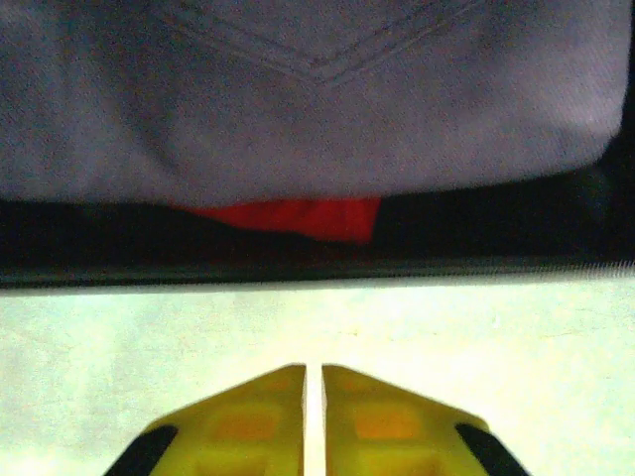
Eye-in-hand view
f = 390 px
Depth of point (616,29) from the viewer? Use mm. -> About 155 millimetres.
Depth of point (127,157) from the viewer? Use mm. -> About 188 millimetres.
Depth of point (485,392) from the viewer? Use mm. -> About 242 millimetres.
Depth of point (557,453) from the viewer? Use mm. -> About 248 millimetres.
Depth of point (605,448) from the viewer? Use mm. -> About 251 millimetres.
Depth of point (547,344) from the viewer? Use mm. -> About 246 millimetres.
